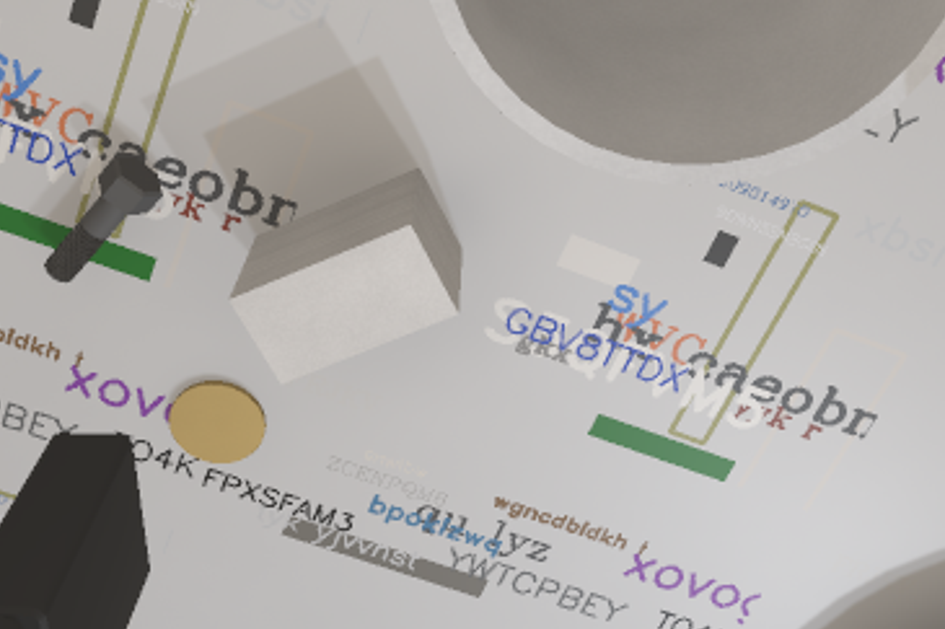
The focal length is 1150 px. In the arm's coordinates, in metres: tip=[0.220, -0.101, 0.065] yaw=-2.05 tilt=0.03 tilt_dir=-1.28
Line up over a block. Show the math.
Block: at (350, 278)
Going straight down, the gripper lands at: (544, 85)
Error right in the picture ≈ -0.043 m
Error up in the picture ≈ -0.035 m
Picture right, in the arm's axes = (cos(yaw), sin(yaw)) = (cos(-2.05), sin(-2.05)) = (-0.461, -0.887)
Picture up, in the arm's axes = (-sin(yaw), cos(yaw)) = (0.887, -0.461)
Move = error right × picture right + error up × picture up = -0.043 × (-0.461, -0.887) + (-0.035) × (0.887, -0.461) = (-0.011, 0.054) m
New position = tip + move = (0.220, -0.101) + (-0.011, 0.054) = (0.209, -0.047) m
Distance to move = √((-0.011)² + 0.054²) = 0.055 m
Lined up before the move (within 0.02 m)? 0.055 ≥ 0.02, so no
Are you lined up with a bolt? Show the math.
Bolt: at (104, 216)
Going straight down, the gripper lands at: (544, 85)
Error right in the picture ≈ -0.103 m
Error up in the picture ≈ -0.031 m
Picture right, in the arm's axes = (cos(yaw), sin(yaw)) = (cos(-2.05), sin(-2.05)) = (-0.461, -0.887)
Picture up, in the arm's axes = (-sin(yaw), cos(yaw)) = (0.887, -0.461)
Move = error right × picture right + error up × picture up = -0.103 × (-0.461, -0.887) + (-0.031) × (0.887, -0.461) = (0.020, 0.106) m
New position = tip + move = (0.220, -0.101) + (0.020, 0.106) = (0.240, 0.005) m
Distance to move = √(0.020² + 0.106²) = 0.108 m
Lined up (within 0.02 m)? 0.108 ≥ 0.02, so no
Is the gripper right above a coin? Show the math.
Coin: at (218, 423)
Going straight down, the gripper lands at: (544, 85)
Error right in the picture ≈ -0.083 m
Error up in the picture ≈ -0.095 m
Picture right, in the arm's axes = (cos(yaw), sin(yaw)) = (cos(-2.05), sin(-2.05)) = (-0.461, -0.887)
Picture up, in the arm's axes = (-sin(yaw), cos(yaw)) = (0.887, -0.461)
Move = error right × picture right + error up × picture up = -0.083 × (-0.461, -0.887) + (-0.095) × (0.887, -0.461) = (-0.046, 0.117) m
New position = tip + move = (0.220, -0.101) + (-0.046, 0.117) = (0.174, 0.016) m
Distance to move = √((-0.046)² + 0.117²) = 0.126 m
Lined up (within 0.02 m)? 0.126 ≥ 0.02, so no
